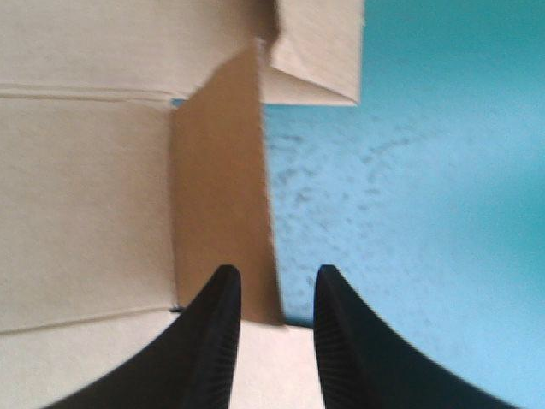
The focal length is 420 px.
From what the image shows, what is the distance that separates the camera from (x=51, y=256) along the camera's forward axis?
17.8 centimetres

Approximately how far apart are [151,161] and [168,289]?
6.0 centimetres

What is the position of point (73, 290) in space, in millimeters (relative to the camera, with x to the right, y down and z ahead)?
(-85, 36, 183)

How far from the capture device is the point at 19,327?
0.18m

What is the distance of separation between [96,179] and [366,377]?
0.493ft

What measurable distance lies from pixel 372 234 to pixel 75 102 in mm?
172

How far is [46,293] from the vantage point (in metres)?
0.18

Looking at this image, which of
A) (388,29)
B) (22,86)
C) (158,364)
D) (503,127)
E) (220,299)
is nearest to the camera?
(158,364)

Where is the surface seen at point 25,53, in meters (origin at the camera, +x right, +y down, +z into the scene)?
(-0.099, -0.060, 0.167)

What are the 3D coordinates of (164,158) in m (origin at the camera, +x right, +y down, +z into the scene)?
(-0.049, -0.021, 0.193)

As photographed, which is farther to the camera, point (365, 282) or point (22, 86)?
point (365, 282)

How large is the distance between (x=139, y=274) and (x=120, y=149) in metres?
0.06

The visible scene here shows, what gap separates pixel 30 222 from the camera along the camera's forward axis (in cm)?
17.4

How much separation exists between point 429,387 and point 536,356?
318 mm

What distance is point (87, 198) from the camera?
0.18 meters

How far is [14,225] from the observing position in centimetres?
17.1

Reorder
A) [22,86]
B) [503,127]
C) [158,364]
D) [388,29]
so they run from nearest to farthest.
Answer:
[158,364], [22,86], [388,29], [503,127]

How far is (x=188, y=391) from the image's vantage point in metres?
0.06

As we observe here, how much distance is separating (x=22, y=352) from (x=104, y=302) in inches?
1.44

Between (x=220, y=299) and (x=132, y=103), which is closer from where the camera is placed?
(x=220, y=299)

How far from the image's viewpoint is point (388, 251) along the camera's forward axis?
0.26 meters

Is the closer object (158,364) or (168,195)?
(158,364)

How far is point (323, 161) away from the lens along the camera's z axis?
234 mm
